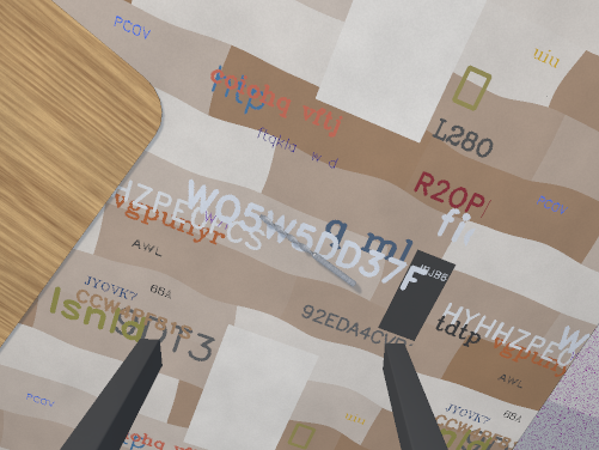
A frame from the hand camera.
depth of point <287, 175>: 9.0 inches.
depth of point <548, 322>: 9.6 inches.
depth of point <135, 216>: 9.4 inches.
depth of point <96, 273>: 9.8 inches.
